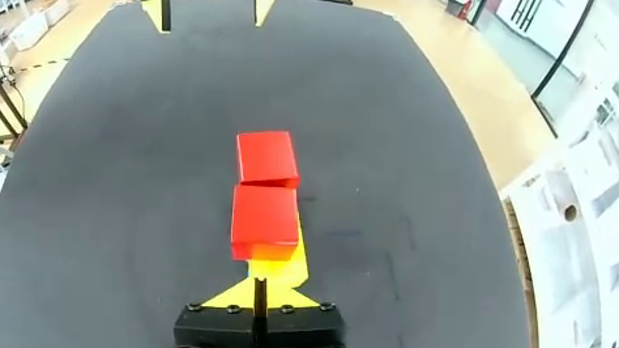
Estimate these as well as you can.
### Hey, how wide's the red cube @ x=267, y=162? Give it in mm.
29 mm

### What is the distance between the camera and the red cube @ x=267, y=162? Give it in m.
0.141 m

